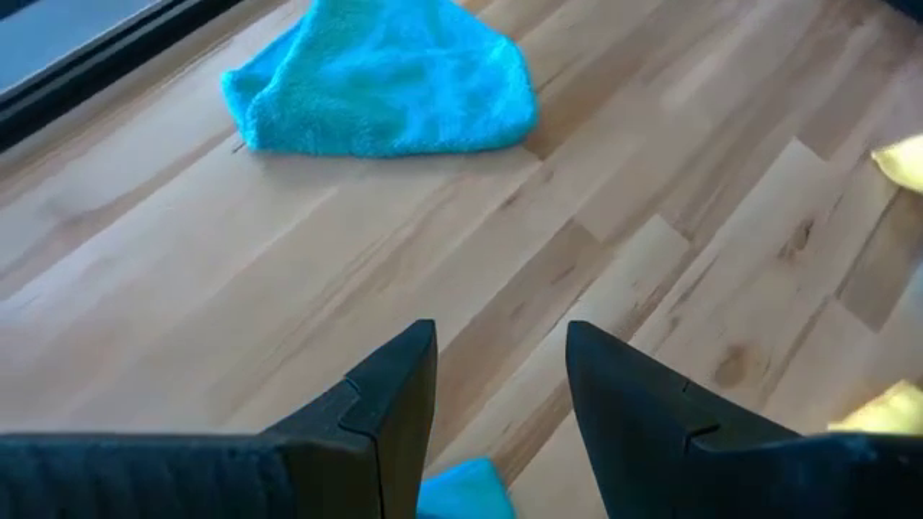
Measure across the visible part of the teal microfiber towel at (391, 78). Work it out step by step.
Physical size ≈ 22.9 cm
Opposite edges: (222, 78), (528, 78)
Size in the image = 528 − 222 = 306 px
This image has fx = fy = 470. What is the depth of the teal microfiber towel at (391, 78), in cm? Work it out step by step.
Distance from the camera = focal length × physical size / size in the image = 470 × 22.9 / 306 = 35.2 cm
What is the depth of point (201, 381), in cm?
29.0
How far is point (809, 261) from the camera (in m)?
0.351
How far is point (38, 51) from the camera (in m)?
0.334
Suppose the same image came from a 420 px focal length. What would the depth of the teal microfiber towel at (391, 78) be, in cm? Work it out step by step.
Distance from the camera = focal length × physical size / size in the image = 420 × 22.9 / 306 = 31.4 cm
